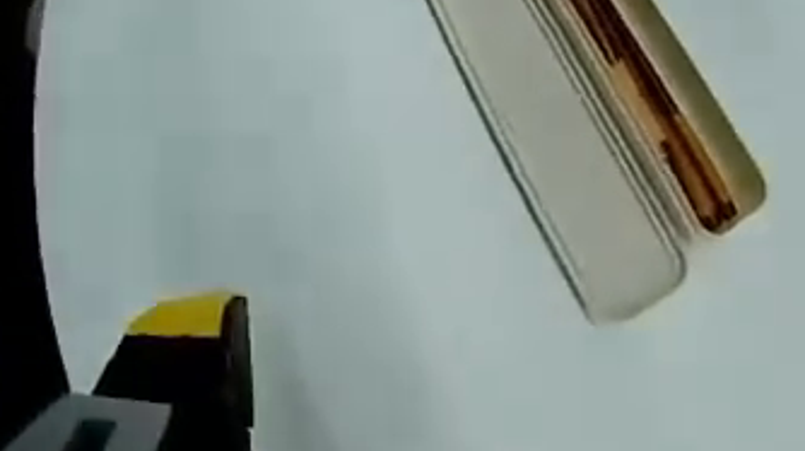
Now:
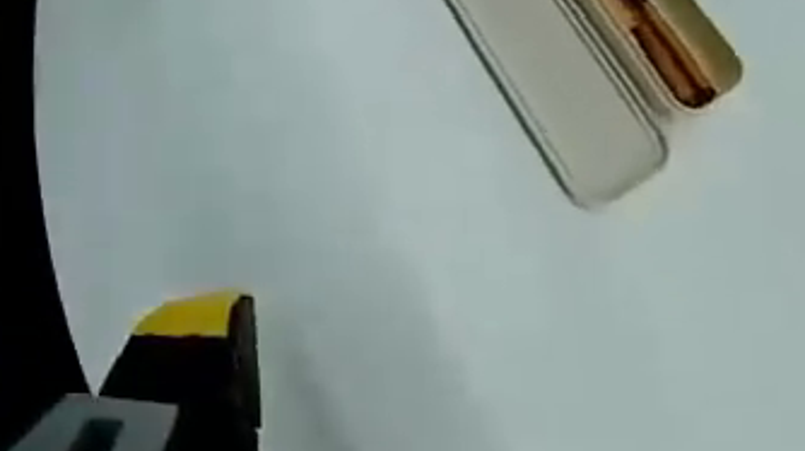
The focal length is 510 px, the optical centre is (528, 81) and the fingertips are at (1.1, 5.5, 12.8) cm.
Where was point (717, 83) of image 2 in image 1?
[738, 200]
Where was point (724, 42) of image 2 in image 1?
[749, 159]
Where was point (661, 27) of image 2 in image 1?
[690, 140]
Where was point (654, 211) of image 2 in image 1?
[668, 328]
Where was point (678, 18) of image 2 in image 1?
[707, 130]
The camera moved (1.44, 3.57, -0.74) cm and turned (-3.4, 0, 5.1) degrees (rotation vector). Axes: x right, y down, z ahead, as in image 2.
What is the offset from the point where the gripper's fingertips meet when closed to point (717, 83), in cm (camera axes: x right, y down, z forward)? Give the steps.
In image 1: (738, 200)
Lens distortion: too large to triangulate
Depth by eye ≈ 24.6 cm
Right of the camera ≈ 9.5 cm
Down from the camera ≈ 0.1 cm
From the fingertips = (right, down, depth) - fingertips = (9.5, 0.1, 24.6) - (1.1, 5.5, 12.8) = (8.4, -5.4, 11.8) cm
Between the fingers? no
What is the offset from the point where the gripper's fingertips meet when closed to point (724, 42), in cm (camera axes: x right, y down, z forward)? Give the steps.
In image 1: (749, 159)
Lens distortion: too large to triangulate
Depth by eye ≈ 24.7 cm
Right of the camera ≈ 10.0 cm
Down from the camera ≈ -2.0 cm
From the fingertips = (right, down, depth) - fingertips = (10.0, -2.0, 24.7) - (1.1, 5.5, 12.8) = (8.9, -7.5, 11.9) cm
Between the fingers? no
